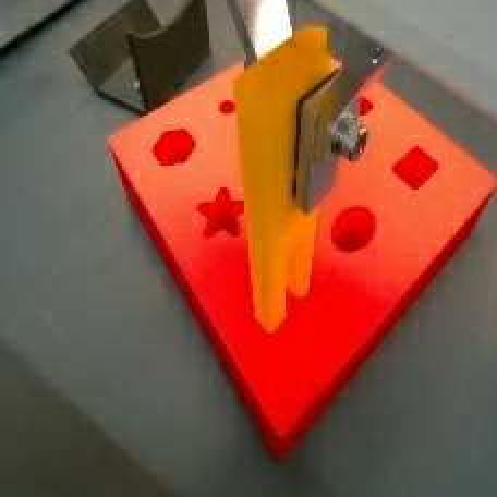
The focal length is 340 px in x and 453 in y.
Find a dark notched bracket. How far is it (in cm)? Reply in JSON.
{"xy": [110, 59], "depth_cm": 40.2}
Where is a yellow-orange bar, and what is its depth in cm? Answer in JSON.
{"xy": [269, 92], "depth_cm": 10.6}
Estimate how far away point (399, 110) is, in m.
0.302
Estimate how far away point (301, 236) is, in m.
0.168
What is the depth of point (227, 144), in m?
0.279
